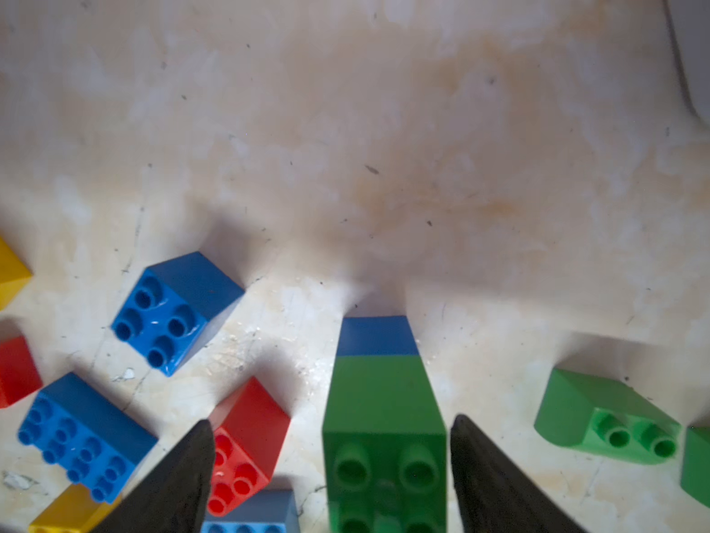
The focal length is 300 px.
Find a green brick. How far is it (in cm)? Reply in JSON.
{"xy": [382, 409], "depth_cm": 8.2}
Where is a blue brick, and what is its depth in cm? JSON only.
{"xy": [375, 337], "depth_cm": 12.5}
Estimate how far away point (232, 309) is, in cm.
15.3
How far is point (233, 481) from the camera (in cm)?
12.7
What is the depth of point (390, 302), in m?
0.15
